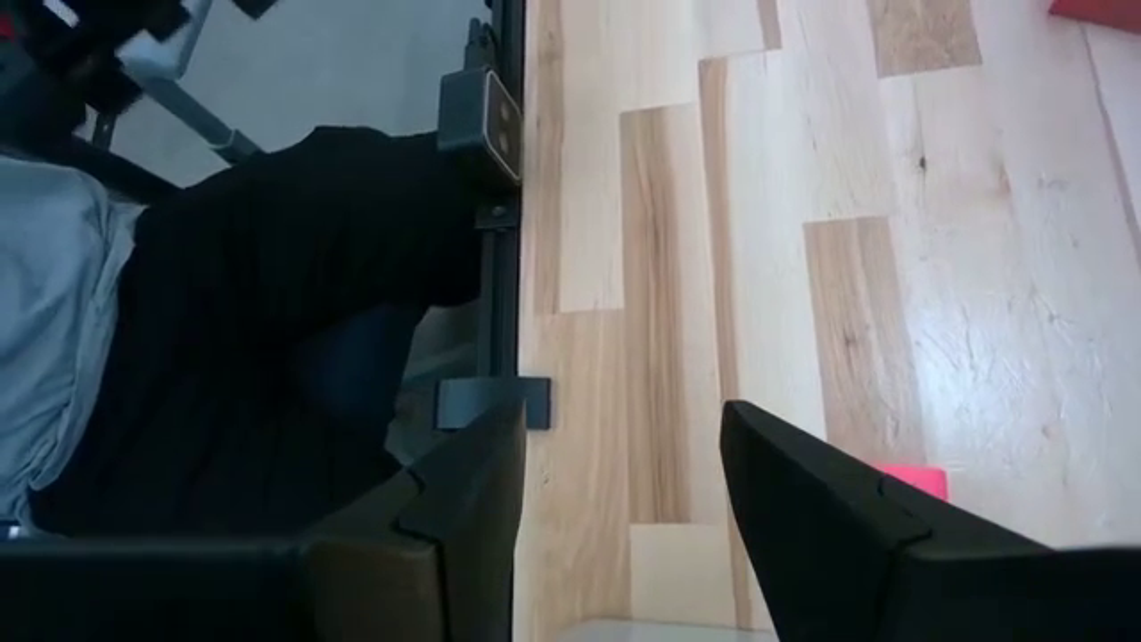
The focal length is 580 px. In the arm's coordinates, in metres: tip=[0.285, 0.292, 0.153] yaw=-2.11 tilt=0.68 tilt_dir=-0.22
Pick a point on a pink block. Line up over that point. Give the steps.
Pink block: pixel (924, 473)
Going straight down, the gripper lands at: (683, 464)
Gap right in the picture ≈ 0.089 m
Gap up in the picture ≈ -0.005 m
Picture right, in the arm's axes = (cos(yaw), sin(yaw)) = (cos(-2.11), sin(-2.11)) = (-0.513, -0.858)
Picture up, in the arm's axes = (-sin(yaw), cos(yaw)) = (0.858, -0.513)
Move = gap right × picture right + gap up × picture up = 0.089 × (-0.513, -0.858) + (-0.005) × (0.858, -0.513) = (-0.050, -0.074) m
New position = tip + move = (0.285, 0.292) + (-0.050, -0.074) = (0.235, 0.218) m
Length of the move = √((-0.050)² + (-0.074)²) = 0.089 m
Already lined up (within 0.02 m)? 0.089 ≥ 0.02, so no
